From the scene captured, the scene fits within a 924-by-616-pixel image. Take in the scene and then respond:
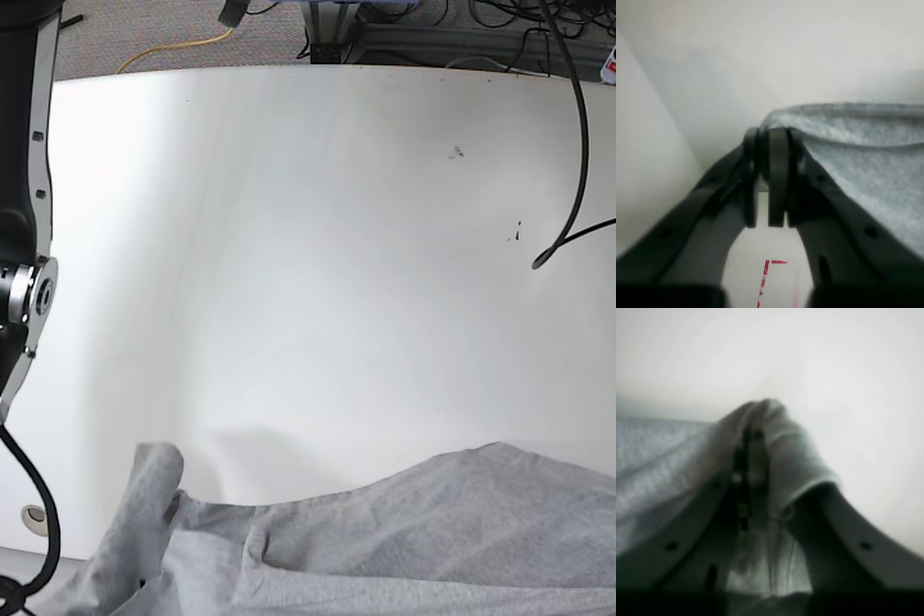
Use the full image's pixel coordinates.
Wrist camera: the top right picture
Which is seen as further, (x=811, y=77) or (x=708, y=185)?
(x=811, y=77)

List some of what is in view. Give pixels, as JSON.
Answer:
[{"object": "T-shirt", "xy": [919, 179]}]

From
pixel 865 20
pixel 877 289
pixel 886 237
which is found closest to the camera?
pixel 877 289

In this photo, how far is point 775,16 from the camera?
37.0 centimetres

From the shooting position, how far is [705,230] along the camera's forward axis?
0.228 feet

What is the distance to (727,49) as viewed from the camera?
0.400 m

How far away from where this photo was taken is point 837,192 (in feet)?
0.255

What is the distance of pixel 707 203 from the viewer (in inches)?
2.85

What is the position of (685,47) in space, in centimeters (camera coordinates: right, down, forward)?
(-14.6, -18.4, 40.3)

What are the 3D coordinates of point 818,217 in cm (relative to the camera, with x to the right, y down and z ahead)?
(1.7, 2.2, 8.0)

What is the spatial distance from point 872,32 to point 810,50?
0.327 ft

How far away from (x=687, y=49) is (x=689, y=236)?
0.418m

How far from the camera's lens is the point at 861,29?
0.369m

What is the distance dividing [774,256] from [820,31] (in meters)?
0.481

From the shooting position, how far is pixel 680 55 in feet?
1.348

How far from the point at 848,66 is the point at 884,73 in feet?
0.204

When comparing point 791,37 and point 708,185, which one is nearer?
point 708,185

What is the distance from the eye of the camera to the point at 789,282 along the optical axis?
19.32 inches
